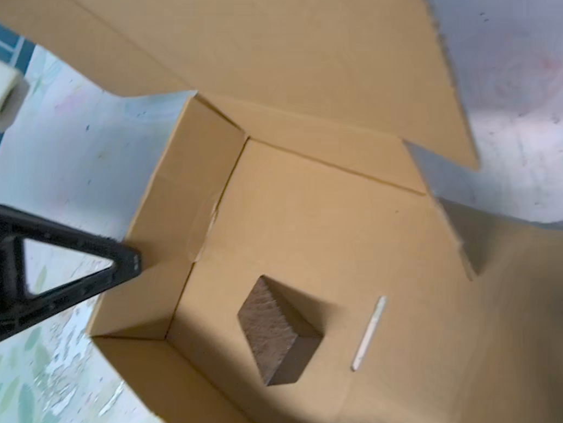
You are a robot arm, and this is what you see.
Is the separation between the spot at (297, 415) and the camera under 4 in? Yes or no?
No.
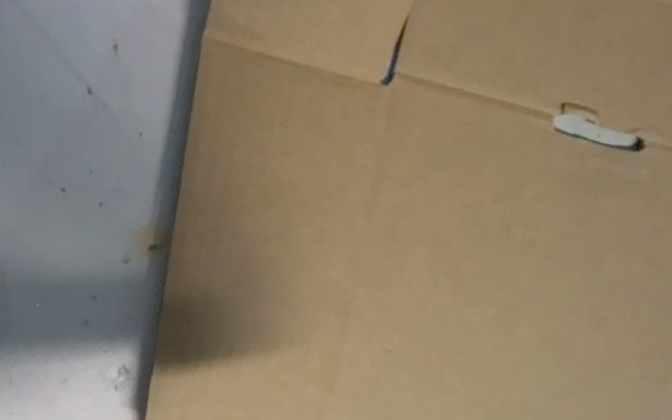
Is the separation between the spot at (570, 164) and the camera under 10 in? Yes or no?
Yes.
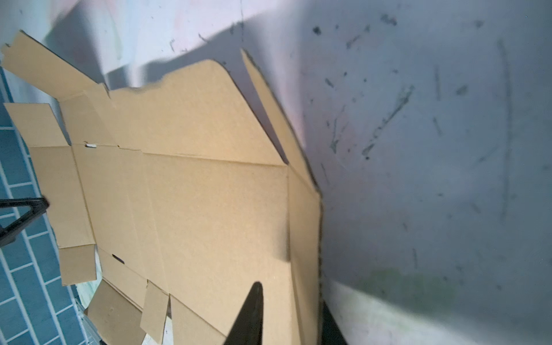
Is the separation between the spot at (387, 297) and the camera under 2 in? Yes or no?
No.
